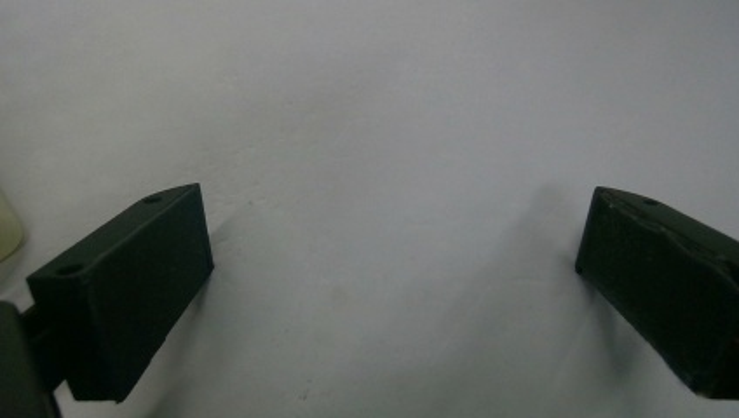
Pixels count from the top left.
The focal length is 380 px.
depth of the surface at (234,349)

89 millimetres

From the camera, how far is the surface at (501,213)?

104 millimetres

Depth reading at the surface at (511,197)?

107 millimetres

